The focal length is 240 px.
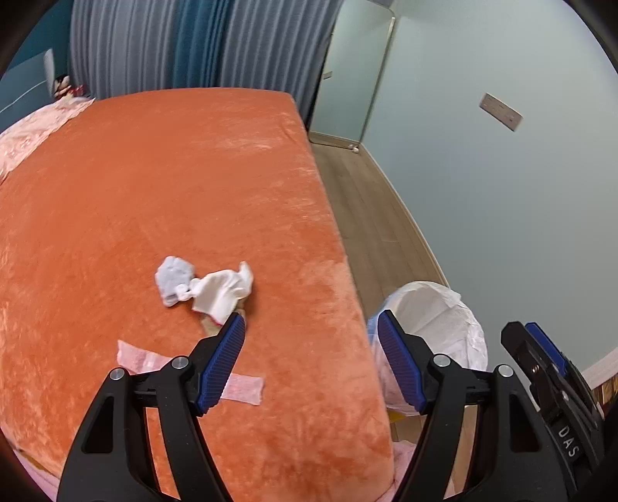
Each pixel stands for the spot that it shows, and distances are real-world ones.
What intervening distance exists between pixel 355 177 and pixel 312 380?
5.263 feet

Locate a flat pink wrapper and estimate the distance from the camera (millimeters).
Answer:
(243,388), 267 millimeters

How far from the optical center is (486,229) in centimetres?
87.9

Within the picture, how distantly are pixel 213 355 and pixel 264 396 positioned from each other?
245 mm

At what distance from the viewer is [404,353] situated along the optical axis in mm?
82

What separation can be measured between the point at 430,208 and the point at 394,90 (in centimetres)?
100.9

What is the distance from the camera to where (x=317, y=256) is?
0.451 meters

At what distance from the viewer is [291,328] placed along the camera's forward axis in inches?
13.57

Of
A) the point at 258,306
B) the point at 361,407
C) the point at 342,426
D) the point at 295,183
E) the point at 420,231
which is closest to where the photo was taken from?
the point at 342,426

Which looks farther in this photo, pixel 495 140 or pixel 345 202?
pixel 345 202

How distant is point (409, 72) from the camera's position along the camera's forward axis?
1244 millimetres

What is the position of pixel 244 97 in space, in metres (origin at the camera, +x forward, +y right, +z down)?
(1.027, -0.343, -0.806)

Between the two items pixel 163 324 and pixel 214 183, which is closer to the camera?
pixel 163 324

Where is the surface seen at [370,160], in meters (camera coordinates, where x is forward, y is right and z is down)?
(1.847, 0.504, -0.756)

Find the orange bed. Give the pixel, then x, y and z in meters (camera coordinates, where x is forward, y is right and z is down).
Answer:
(155, 193), at (0.459, -0.361, -0.134)

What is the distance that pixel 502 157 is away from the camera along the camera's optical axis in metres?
0.742

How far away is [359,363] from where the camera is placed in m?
0.334

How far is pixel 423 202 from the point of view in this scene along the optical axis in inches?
51.22

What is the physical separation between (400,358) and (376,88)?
7.303 feet
